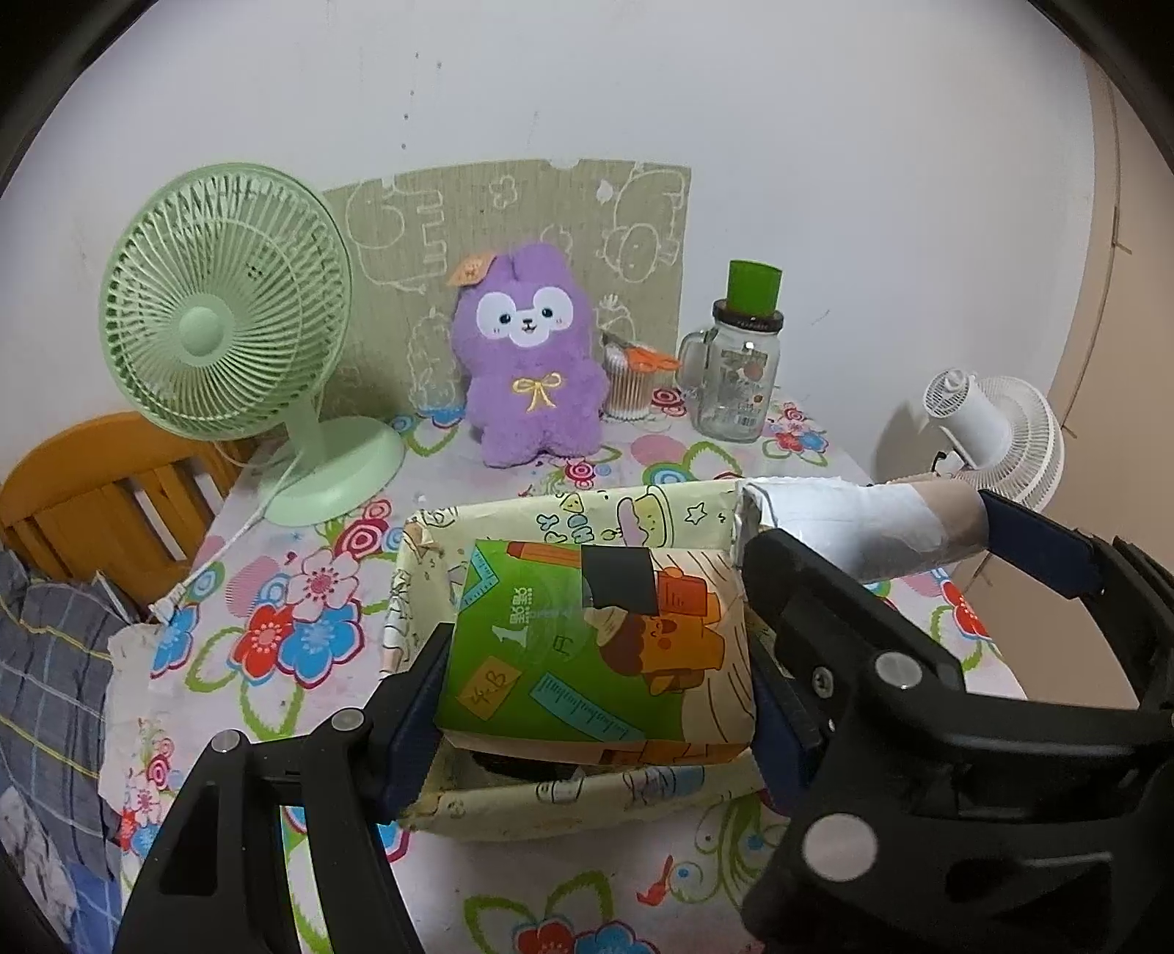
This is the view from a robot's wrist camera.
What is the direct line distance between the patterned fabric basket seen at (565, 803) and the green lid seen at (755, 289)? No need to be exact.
about 0.42 metres

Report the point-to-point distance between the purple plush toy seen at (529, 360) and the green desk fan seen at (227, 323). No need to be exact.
about 0.26 metres

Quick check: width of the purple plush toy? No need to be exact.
about 0.13 metres

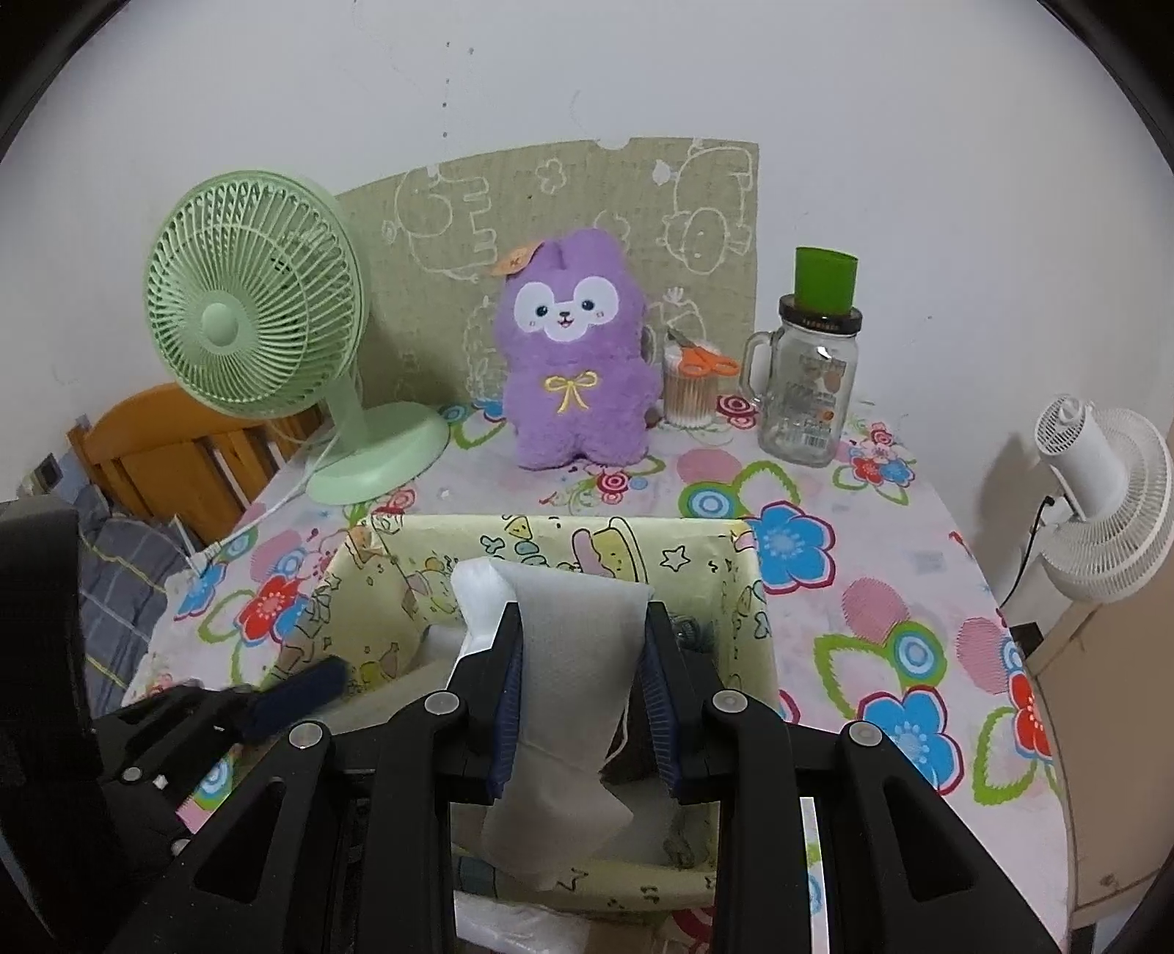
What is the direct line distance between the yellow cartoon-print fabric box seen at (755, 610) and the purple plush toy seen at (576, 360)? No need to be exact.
about 0.26 metres

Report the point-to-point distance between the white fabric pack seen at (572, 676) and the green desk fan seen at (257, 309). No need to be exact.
about 0.31 metres

